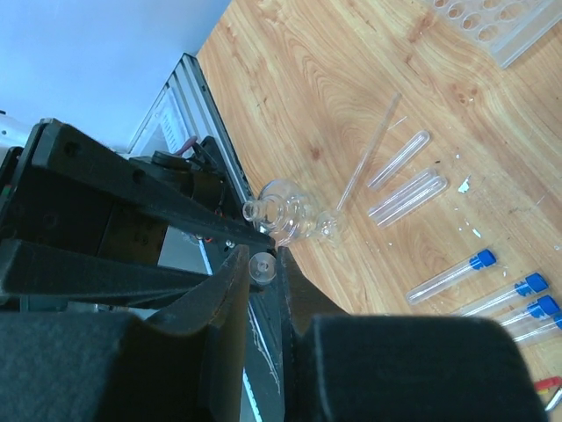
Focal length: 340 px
How much farther the small flask at (290, 215) is than the spot at (256, 232) from the camera: 0.188 meters.
In camera coordinates, the spot at (420, 301) has a depth of 0.317 meters.
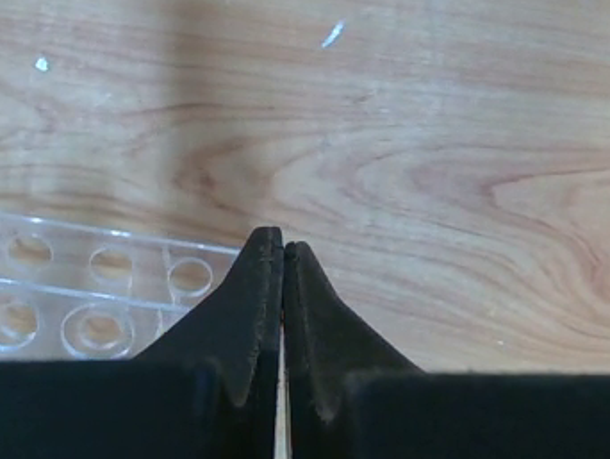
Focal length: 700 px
How much farther the spot at (389, 97) is than the spot at (236, 284) from the camera: 0.047 meters.
In camera coordinates, the spot at (134, 308) has a depth of 0.179 meters.
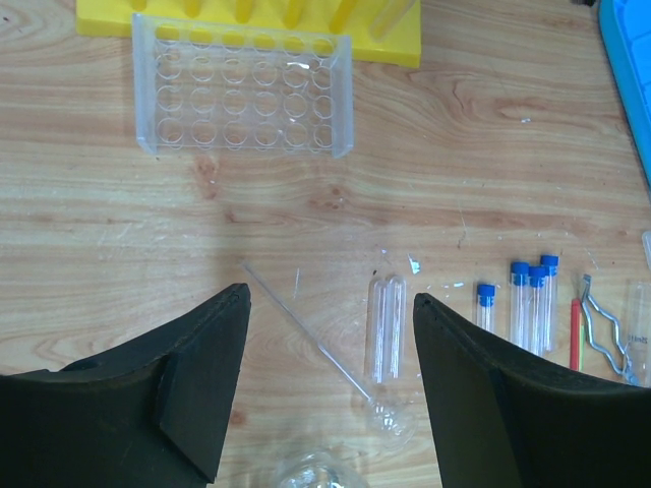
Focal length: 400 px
In camera coordinates, the spot at (228, 235) has a depth of 0.277 meters.
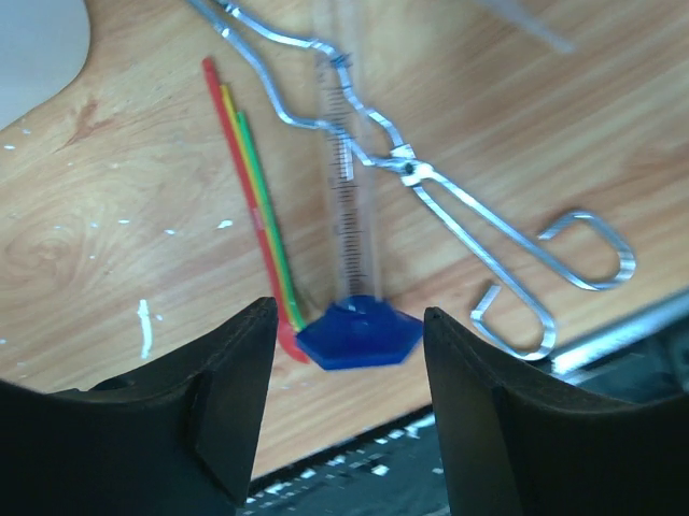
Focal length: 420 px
In camera coordinates, the spot at (568, 307) has a depth of 0.213 meters.
